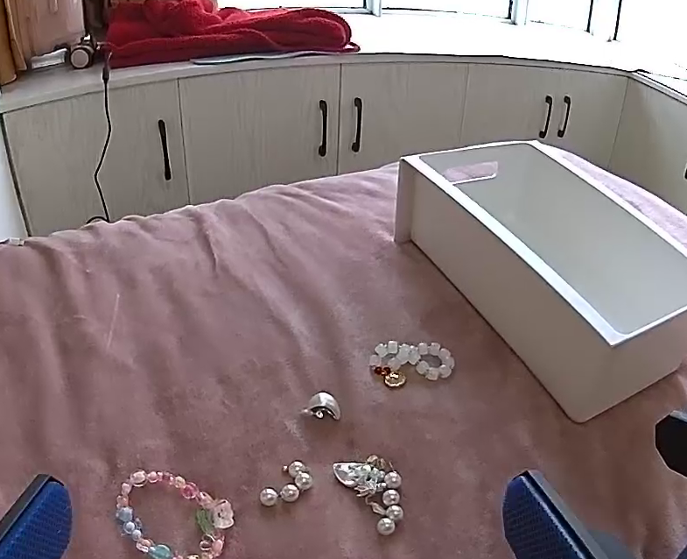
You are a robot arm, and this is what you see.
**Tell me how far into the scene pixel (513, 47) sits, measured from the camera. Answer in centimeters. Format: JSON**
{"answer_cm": 139.5}

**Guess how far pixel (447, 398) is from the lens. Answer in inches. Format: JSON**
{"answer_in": 16.3}

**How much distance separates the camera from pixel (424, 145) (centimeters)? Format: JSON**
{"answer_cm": 131.6}

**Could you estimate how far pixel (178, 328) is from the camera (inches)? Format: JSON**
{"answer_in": 18.2}

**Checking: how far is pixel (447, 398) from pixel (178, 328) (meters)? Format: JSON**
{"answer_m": 0.239}

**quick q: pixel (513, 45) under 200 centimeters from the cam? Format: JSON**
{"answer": true}

